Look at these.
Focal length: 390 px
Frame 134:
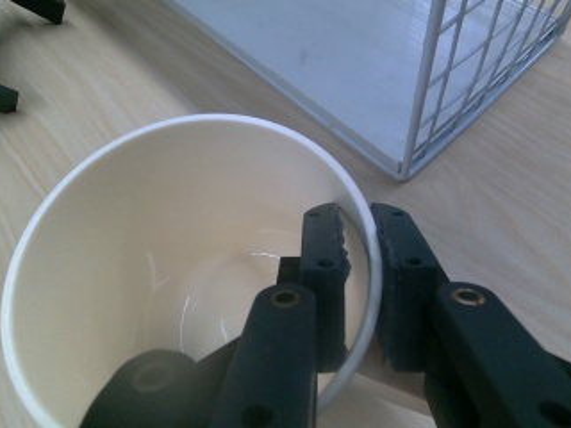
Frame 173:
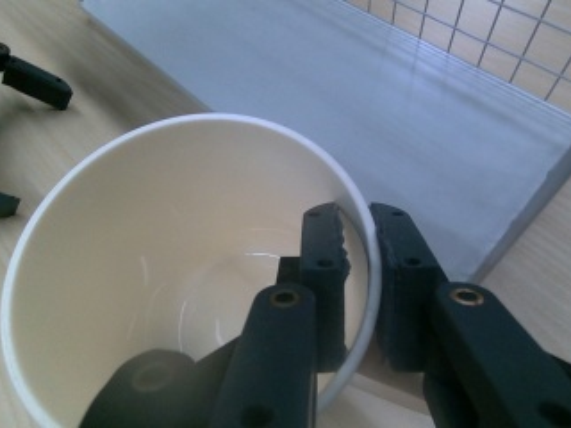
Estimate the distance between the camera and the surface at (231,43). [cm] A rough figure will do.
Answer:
30 cm
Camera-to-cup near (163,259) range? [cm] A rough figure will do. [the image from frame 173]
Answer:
18 cm
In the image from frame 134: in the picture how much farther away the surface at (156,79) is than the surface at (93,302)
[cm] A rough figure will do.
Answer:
15 cm
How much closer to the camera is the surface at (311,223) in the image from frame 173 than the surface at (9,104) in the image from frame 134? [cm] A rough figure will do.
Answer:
17 cm
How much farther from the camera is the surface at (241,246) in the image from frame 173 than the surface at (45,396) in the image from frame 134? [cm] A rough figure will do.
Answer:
11 cm
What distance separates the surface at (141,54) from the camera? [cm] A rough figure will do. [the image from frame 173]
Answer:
31 cm
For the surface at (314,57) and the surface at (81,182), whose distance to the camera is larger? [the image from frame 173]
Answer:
the surface at (314,57)
